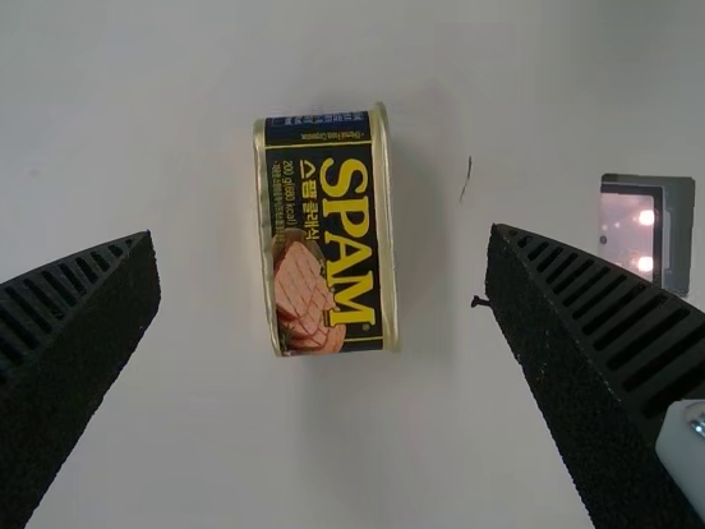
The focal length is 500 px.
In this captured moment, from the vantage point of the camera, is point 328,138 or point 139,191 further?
point 139,191

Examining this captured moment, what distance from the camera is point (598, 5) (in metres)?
0.24

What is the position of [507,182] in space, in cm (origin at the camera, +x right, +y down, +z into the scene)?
(7.7, -4.1, 24.7)

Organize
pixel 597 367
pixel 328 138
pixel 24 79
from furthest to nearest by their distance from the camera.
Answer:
1. pixel 24 79
2. pixel 328 138
3. pixel 597 367

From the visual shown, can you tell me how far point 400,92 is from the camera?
240 millimetres

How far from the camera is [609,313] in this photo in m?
0.09

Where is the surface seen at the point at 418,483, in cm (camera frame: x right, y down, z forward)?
(3.3, 10.9, 25.2)

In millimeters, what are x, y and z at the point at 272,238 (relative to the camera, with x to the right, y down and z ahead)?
(-30, -10, 190)

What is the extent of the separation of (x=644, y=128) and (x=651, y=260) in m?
0.07

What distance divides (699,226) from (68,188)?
31.3 cm

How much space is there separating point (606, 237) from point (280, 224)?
16.9 cm

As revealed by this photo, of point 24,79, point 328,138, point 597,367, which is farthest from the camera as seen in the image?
point 24,79

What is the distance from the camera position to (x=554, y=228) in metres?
0.25

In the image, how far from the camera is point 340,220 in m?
0.19

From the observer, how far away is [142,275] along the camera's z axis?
0.12 metres

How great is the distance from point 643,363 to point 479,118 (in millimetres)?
192

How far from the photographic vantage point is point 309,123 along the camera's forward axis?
191 mm

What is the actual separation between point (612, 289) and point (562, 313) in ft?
0.04

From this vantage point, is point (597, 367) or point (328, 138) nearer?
point (597, 367)

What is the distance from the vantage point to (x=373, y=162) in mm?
189

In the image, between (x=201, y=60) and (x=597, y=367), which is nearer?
(x=597, y=367)

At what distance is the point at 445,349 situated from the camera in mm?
249

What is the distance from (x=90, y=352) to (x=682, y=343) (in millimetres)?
100
